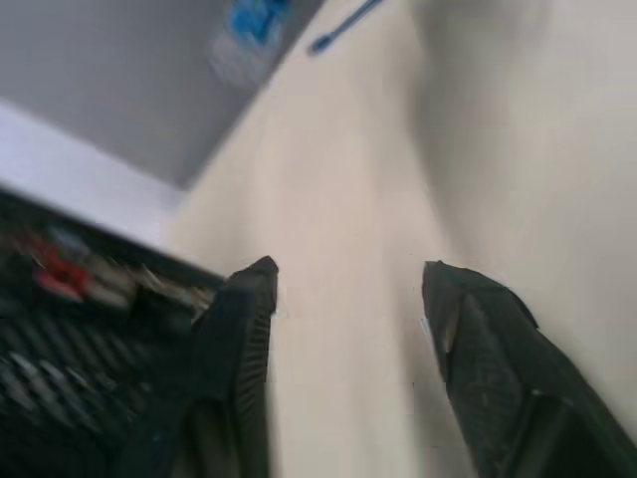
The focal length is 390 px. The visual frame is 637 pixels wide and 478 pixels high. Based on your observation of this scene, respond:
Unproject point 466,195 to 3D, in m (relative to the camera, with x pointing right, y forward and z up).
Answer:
(0.059, 0.158, 0.018)

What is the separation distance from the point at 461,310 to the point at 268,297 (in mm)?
40

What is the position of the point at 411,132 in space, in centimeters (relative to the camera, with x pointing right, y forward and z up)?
(4.9, 20.8, 5.7)

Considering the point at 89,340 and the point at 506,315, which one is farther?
the point at 89,340

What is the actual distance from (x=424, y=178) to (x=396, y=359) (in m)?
0.085

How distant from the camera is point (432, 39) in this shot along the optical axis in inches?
9.14

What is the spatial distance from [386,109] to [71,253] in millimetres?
195

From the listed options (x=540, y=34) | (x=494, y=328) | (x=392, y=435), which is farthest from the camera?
(x=540, y=34)

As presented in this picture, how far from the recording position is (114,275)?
21.0 cm

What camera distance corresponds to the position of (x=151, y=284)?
0.731 feet

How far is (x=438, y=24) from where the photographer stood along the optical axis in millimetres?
235

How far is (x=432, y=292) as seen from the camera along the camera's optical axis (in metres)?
0.092

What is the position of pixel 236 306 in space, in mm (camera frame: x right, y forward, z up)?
(-15, 72, -12)

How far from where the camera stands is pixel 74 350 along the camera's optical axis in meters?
0.173

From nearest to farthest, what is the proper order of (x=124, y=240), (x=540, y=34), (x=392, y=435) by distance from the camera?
(x=392, y=435), (x=540, y=34), (x=124, y=240)

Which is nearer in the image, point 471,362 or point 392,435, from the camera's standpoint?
point 471,362

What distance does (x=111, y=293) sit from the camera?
0.202 metres

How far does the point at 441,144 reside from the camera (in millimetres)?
184

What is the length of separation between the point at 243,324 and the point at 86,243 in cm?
18.3

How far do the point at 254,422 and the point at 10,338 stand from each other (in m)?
0.151

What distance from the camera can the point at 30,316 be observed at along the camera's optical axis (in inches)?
6.76

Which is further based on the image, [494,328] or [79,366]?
[79,366]

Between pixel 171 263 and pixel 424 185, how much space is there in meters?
0.154
